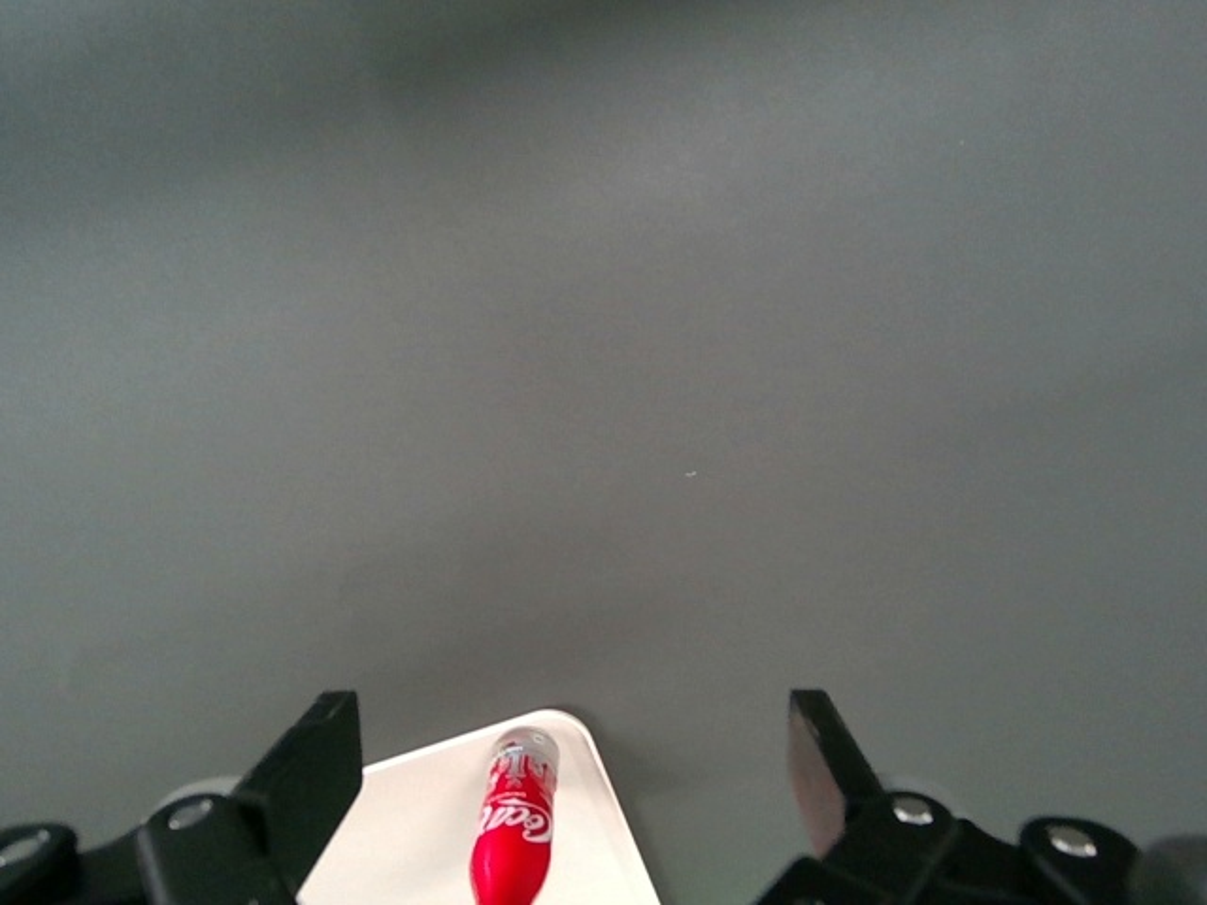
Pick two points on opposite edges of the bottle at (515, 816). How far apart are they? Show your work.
True span ≈ 4.5 cm
Opposite edges: (482, 814), (551, 820)
Span in the image = √((551 - 482)² + (820 - 814)²) = 69 px
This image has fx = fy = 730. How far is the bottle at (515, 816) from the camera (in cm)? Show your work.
Distance from the camera = focal length · true span / span in the image = 730 · 4.5 / 69 = 47.6 cm
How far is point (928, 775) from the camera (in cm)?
57.3
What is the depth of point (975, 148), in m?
0.473
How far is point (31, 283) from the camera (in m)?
0.465
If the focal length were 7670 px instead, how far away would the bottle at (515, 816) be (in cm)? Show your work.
Distance from the camera = focal length · true span / span in the image = 7670 · 4.5 / 69 = 500.2 cm
